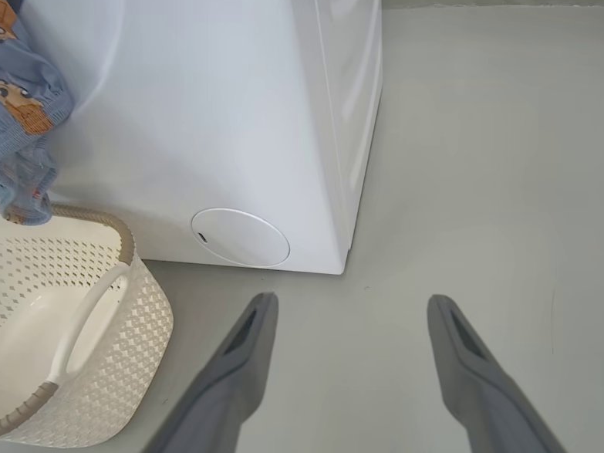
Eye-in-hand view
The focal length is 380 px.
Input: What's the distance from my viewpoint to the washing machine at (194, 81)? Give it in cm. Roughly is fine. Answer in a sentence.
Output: The washing machine at (194, 81) lies at roughly 27 cm from the camera.
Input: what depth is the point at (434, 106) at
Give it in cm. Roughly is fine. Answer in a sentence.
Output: The distance between the lens and the point at (434, 106) is 62 cm.
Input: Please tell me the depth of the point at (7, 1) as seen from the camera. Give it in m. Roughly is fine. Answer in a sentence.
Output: From where the picture was taken, the point at (7, 1) is about 0.27 m away.
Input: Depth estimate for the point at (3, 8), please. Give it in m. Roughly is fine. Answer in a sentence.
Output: The distance from the camera to the point at (3, 8) is 0.26 m.
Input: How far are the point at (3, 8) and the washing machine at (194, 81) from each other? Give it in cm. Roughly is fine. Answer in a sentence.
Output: The vector from the point at (3, 8) to the washing machine at (194, 81) has a length of 13 cm.
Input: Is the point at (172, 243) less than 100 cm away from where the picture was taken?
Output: yes
